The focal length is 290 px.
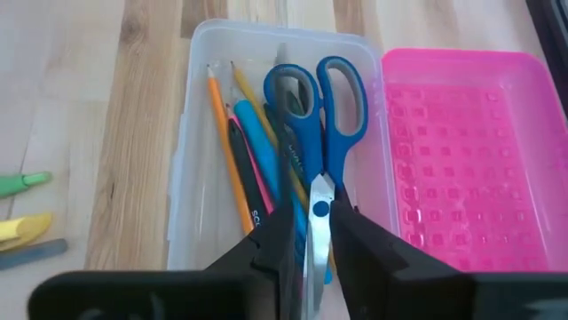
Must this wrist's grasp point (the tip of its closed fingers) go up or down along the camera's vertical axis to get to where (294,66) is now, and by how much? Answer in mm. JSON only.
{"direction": "up", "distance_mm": 89}

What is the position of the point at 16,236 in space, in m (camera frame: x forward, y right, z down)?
(0.160, -0.150, 0.042)

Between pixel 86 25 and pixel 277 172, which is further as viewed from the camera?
pixel 86 25

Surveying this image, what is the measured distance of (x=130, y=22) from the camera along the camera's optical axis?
0.724 ft

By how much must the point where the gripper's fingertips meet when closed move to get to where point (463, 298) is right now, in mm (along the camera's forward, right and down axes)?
(-71, 13, 0)

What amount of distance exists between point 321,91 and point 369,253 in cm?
16.6

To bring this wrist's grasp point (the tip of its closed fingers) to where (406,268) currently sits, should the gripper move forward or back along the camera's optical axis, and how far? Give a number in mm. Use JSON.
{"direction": "back", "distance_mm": 50}

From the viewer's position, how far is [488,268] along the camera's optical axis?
21.1cm

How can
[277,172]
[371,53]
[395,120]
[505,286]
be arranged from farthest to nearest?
[395,120]
[371,53]
[277,172]
[505,286]

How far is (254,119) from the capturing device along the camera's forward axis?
7.87 inches

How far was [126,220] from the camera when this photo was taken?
0.590 ft

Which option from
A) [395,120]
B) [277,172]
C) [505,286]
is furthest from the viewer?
[395,120]

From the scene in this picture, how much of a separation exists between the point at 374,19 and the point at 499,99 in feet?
0.43

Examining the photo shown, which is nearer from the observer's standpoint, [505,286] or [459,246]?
[505,286]

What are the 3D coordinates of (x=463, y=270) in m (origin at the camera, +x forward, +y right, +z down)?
(0.210, 0.132, 0.080)

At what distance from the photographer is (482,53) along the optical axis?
0.23 meters

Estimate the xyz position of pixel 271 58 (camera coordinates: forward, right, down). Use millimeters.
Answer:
(226, -11, -82)

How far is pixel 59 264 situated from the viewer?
0.547 ft

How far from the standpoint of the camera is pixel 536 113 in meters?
0.23

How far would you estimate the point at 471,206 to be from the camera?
0.731 feet

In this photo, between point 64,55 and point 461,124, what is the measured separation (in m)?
0.31

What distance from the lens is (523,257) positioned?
0.22m

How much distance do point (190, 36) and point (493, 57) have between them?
245 millimetres

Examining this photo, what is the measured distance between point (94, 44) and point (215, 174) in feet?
0.44

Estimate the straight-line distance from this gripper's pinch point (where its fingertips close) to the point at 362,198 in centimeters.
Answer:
10.4

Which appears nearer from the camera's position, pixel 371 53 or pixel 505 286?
pixel 505 286

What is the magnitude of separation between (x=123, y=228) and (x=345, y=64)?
190 millimetres
